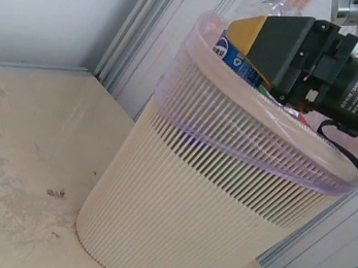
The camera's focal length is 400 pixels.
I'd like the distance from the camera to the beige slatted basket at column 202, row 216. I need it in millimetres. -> ~451 millimetres.
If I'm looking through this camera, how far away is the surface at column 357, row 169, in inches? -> ~15.3 inches.
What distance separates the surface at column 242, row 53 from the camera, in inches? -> ~14.5 inches.
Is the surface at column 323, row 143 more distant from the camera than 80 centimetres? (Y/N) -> N.
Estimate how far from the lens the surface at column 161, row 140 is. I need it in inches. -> ~16.8 inches.
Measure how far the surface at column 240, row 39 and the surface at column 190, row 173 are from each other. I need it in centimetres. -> ~14.7 centimetres.
